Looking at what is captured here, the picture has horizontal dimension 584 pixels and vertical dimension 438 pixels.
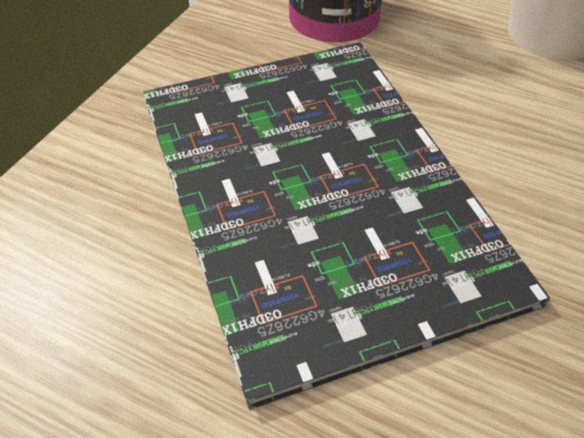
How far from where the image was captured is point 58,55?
29.87 inches

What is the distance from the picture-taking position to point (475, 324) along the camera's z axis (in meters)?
0.293

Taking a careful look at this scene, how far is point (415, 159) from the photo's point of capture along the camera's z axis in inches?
13.92

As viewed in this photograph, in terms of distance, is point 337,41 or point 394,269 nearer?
point 394,269

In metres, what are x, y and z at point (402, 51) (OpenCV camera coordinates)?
(0.075, -0.114, 0.433)

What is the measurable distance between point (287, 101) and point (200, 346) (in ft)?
0.541

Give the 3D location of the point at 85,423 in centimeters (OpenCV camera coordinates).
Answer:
(-8.7, 8.6, 26.8)

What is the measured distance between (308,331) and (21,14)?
0.571m

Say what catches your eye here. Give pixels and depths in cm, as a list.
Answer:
- book (329, 221): 32.5 cm

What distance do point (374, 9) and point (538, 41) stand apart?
0.110 m

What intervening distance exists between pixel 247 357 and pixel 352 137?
14.9 centimetres

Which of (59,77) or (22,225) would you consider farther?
(59,77)

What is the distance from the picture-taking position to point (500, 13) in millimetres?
462

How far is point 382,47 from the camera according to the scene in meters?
0.436

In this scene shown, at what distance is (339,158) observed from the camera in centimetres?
35.4

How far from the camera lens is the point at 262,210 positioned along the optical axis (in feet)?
1.084

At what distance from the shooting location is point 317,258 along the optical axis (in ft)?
1.019
